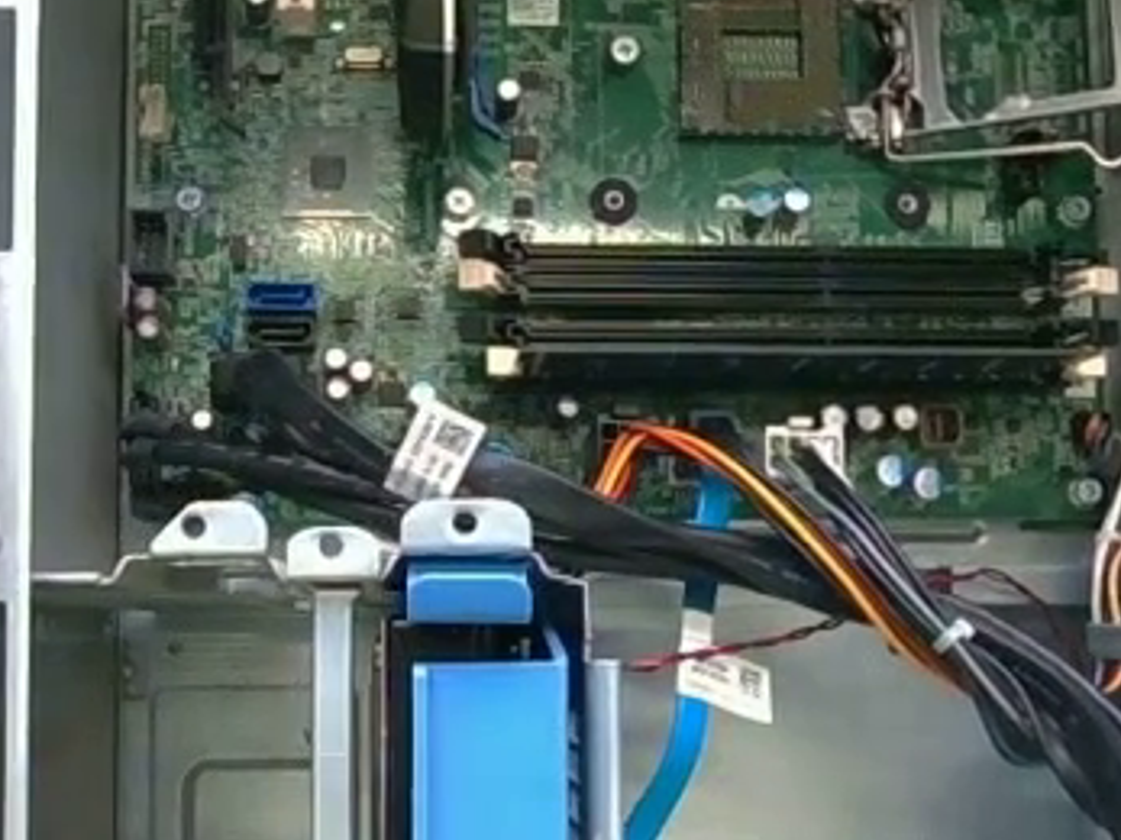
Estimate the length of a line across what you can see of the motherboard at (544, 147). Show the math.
Real span ≈ 22.9 cm
Endpoints: (134, 147), (1061, 147)
Apparent span = 1061 − 134 = 927 px
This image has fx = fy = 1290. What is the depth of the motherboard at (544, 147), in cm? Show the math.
Distance = focal length × real span / apparent span = 1290 × 22.9 / 927 = 31.9 cm
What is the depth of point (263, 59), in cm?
31.8
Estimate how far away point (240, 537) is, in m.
0.17
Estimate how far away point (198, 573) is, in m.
0.19
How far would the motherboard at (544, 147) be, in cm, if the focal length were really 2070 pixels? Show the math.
Distance = focal length × real span / apparent span = 2070 × 22.9 / 927 = 51.1 cm
